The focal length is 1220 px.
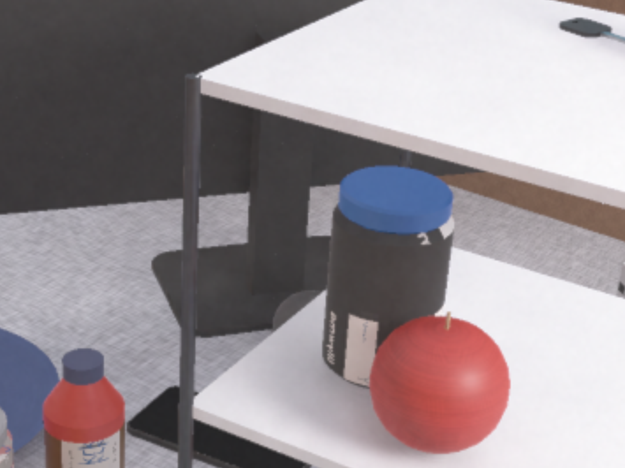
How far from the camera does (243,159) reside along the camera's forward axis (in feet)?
3.94

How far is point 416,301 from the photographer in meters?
0.71

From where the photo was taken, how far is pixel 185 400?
0.71 meters

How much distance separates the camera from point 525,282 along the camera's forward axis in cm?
88.0

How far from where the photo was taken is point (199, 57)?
113.8 centimetres

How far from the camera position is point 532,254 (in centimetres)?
139.0

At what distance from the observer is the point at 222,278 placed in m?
1.27

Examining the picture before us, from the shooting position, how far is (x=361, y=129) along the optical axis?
0.59m

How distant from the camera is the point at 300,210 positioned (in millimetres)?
1218
